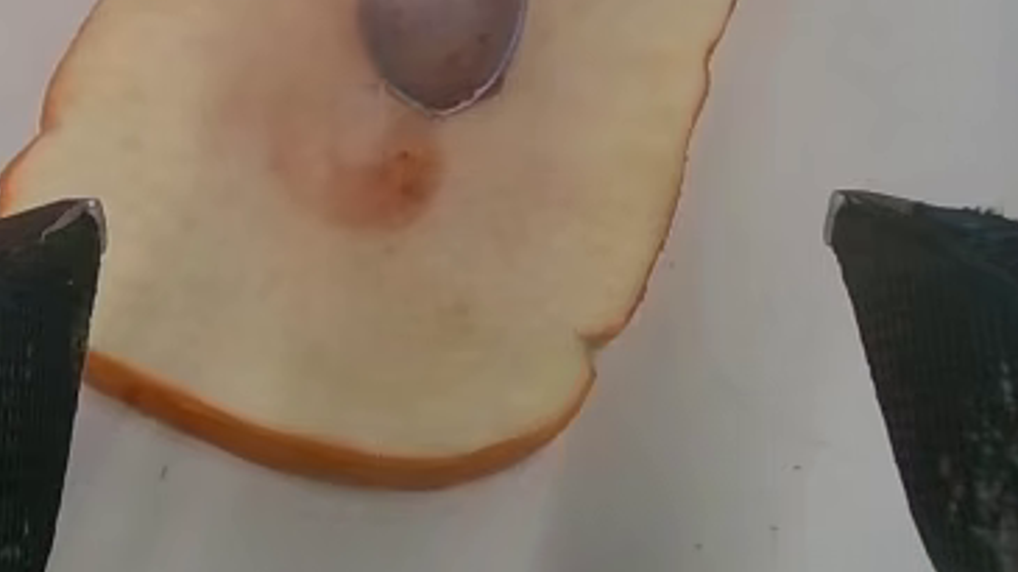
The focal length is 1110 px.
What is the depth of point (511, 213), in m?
0.174
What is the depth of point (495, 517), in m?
0.153
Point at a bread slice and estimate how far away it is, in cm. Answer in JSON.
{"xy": [358, 288], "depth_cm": 16.4}
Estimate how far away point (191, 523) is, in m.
0.151
